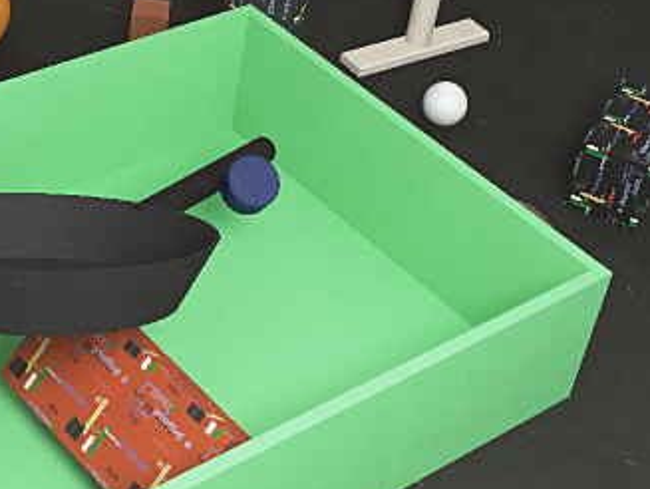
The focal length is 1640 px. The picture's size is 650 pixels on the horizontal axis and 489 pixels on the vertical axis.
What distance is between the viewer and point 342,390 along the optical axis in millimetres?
1190

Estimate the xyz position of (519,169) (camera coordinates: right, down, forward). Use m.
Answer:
(0.170, -0.065, 1.449)

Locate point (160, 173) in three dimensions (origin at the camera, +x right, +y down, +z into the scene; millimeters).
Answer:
(-137, -59, 1356)

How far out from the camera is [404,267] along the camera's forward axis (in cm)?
130.8

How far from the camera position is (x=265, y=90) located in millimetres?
1369

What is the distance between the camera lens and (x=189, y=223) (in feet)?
3.614

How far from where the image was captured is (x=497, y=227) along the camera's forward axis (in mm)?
1212

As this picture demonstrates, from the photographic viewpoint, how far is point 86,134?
1300 millimetres

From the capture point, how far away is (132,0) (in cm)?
156.9

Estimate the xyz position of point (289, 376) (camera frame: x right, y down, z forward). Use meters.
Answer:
(-0.026, 0.096, 1.192)

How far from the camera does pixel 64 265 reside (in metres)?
1.118

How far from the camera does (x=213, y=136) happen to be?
4.627 feet
